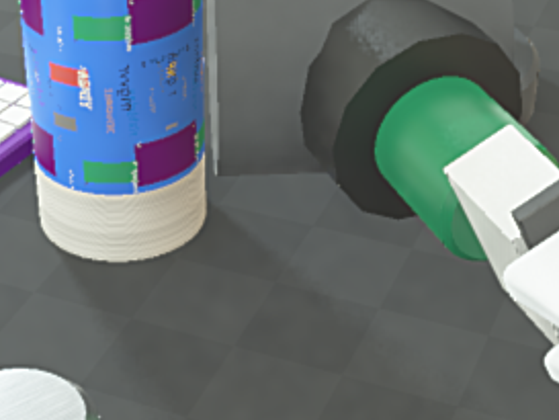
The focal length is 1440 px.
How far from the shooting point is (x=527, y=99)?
0.821 metres

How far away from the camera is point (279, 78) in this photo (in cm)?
54.6

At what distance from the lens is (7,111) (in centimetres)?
81.3

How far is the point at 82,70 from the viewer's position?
66.4 cm

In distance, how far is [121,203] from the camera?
27.74 inches

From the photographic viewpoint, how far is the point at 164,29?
2.173 feet
